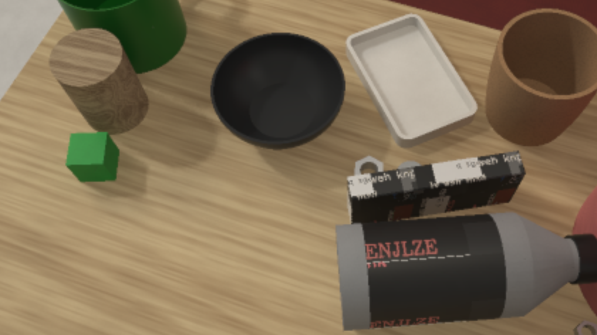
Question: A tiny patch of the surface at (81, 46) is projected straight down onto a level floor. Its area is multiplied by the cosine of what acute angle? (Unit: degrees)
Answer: Roughly 0°.

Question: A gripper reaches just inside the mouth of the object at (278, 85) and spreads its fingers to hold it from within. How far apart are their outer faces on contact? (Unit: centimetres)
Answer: Roughly 8.7 cm.

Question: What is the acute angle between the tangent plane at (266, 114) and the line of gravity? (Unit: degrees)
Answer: Roughly 90°.

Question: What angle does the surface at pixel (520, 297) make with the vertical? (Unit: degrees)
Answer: Roughly 34°.

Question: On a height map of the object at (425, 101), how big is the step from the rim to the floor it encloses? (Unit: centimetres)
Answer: Roughly 0.9 cm.

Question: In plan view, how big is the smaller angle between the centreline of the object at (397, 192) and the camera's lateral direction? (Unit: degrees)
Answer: Roughly 8°.

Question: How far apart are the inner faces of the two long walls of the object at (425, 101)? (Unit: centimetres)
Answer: Roughly 5.7 cm.

